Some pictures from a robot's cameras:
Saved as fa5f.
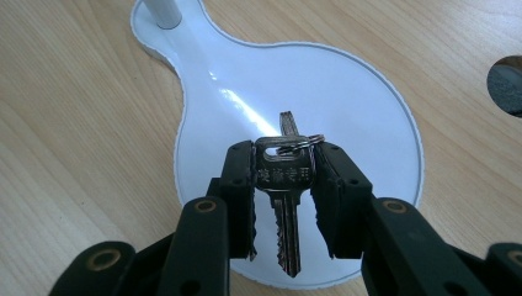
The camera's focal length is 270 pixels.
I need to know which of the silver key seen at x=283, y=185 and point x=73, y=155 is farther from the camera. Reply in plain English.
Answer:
I think point x=73, y=155.
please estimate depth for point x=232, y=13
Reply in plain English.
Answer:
Point x=232, y=13 sits about 21.7 cm away.
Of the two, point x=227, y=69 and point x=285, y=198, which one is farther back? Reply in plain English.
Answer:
Point x=227, y=69.
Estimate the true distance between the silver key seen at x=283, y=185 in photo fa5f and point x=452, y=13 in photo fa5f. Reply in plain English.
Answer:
~22.2 cm
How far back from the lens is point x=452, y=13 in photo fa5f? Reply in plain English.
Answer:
Point x=452, y=13 in photo fa5f sits about 21.0 cm away.
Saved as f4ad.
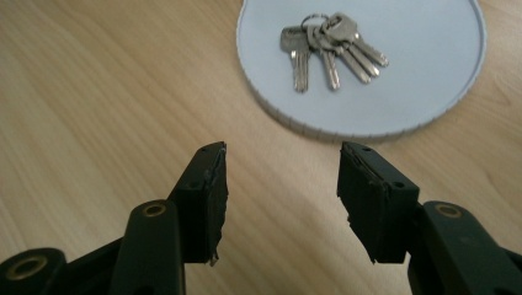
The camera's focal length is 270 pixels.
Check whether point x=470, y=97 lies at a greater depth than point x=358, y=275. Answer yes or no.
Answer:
Yes.
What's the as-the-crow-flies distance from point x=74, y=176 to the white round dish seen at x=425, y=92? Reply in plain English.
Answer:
Somewhere around 24.8 cm.
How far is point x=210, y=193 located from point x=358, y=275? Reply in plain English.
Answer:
That's roughly 12.1 cm.
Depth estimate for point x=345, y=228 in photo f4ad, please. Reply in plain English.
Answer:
Close to 16.1 cm.
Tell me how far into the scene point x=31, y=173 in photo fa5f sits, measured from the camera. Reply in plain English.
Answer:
I'd say 20.1 cm.
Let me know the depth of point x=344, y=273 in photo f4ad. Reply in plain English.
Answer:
Its depth is about 15.4 cm.
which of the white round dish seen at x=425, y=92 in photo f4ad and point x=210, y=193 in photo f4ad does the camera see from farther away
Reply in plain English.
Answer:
It's the white round dish seen at x=425, y=92 in photo f4ad.
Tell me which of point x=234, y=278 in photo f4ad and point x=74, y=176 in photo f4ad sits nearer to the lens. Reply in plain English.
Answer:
The closer one is point x=234, y=278 in photo f4ad.
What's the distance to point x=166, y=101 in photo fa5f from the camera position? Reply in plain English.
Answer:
Point x=166, y=101 in photo fa5f sits about 20.7 cm away.
